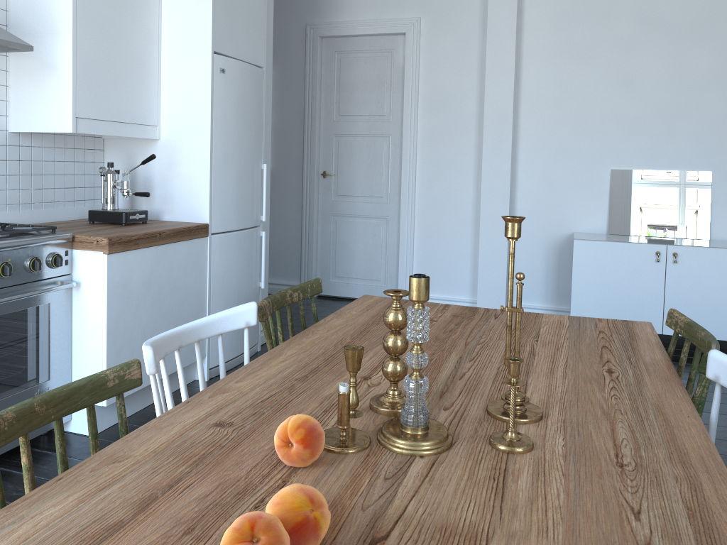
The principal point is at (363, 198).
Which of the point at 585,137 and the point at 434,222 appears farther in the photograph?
the point at 434,222

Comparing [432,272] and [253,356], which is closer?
[253,356]

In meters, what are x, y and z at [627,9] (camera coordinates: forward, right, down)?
(4.77, 2.01, -1.44)

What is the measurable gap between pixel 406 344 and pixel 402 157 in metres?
4.12

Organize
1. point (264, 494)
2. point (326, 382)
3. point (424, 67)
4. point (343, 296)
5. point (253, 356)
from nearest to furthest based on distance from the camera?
point (264, 494), point (326, 382), point (253, 356), point (424, 67), point (343, 296)

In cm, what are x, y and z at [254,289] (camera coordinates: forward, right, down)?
(391, -68, 57)

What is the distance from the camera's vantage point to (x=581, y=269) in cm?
442

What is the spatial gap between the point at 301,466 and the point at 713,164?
4543mm

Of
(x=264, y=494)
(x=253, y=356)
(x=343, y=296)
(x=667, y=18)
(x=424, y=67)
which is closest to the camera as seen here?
(x=264, y=494)

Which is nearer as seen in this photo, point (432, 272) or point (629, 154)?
point (629, 154)

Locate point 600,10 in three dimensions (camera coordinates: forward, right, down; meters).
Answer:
(4.83, 1.83, -1.44)

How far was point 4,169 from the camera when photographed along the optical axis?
2.98 metres

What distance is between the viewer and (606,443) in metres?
1.16

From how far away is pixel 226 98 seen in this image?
3494 mm

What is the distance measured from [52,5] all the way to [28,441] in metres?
2.42

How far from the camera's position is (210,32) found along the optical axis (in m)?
3.36

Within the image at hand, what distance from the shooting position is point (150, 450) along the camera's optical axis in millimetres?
1075

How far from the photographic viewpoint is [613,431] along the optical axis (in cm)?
121

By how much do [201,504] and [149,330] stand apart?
2199 millimetres

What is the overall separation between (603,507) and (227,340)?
2931 millimetres

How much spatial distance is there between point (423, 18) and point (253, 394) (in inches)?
175

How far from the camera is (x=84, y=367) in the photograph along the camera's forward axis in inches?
108

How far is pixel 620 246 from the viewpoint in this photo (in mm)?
4328
